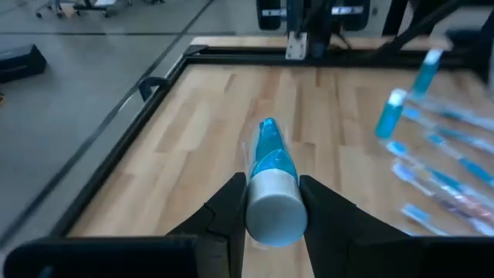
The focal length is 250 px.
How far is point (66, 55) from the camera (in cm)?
282.4
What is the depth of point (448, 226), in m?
0.346
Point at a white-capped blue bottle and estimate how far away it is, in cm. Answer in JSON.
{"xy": [276, 212], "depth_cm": 8.6}
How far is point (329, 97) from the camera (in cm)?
57.7
